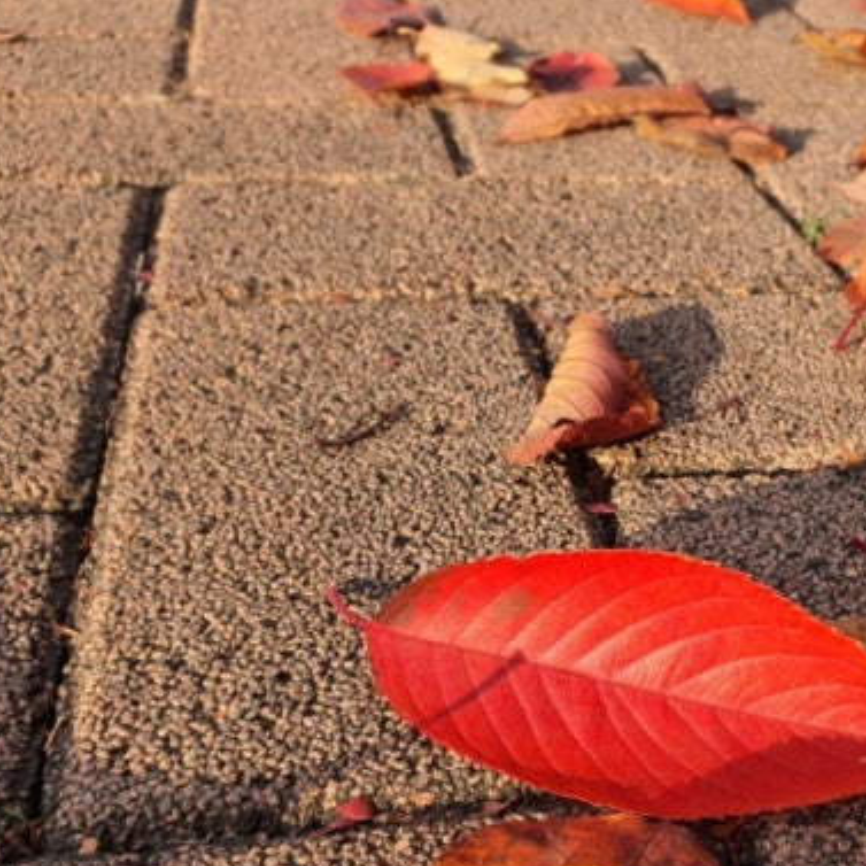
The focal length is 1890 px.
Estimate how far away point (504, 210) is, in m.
0.532
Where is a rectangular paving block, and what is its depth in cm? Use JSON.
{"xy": [476, 240], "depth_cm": 51.1}
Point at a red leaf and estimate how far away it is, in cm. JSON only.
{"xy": [648, 687], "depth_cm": 31.5}
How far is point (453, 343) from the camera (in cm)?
45.6
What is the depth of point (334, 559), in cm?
37.3
